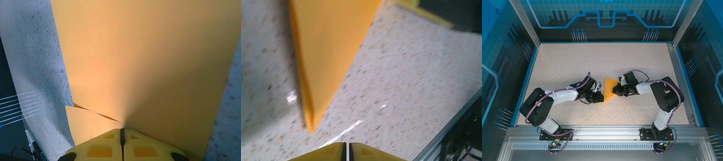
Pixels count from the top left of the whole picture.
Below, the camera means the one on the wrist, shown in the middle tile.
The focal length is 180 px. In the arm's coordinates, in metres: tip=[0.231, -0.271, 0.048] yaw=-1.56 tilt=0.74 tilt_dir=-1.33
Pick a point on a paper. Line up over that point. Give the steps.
Paper: pixel (328, 32)
Spot straight below the gripper: (311, 123)
Gap right in the image: about 0.017 m
Gap up in the image: about 0.056 m
Image right, in the arm's axes = (cos(yaw), sin(yaw)) = (cos(-1.56), sin(-1.56)) = (0.011, -1.000)
Image up, in the arm's axes = (-sin(yaw), cos(yaw)) = (1.000, 0.011)
Move = gap right * image right + gap up * image up = 0.017 * (0.011, -1.000) + 0.056 * (1.000, 0.011) = (0.056, -0.016) m
Goal = tip + move = (0.231, -0.271) + (0.056, -0.016) = (0.287, -0.287) m
Distance to move = sqrt(0.056^2 + (-0.016)^2) = 0.058 m
Lined up to begin with (within 0.02 m)? 0.058 >= 0.02, so no
